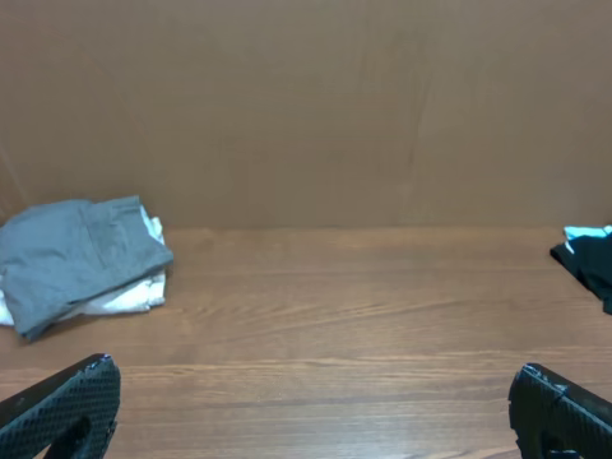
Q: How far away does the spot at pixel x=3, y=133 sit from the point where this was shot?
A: Around 788 millimeters
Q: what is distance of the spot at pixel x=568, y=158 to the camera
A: Around 915 millimeters
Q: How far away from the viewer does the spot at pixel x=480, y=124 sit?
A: Around 849 millimeters
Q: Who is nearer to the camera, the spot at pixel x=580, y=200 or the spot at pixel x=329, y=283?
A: The spot at pixel x=329, y=283
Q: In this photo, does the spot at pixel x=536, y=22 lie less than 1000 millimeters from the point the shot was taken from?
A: Yep
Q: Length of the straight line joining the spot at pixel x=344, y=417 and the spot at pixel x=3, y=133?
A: Around 797 millimeters
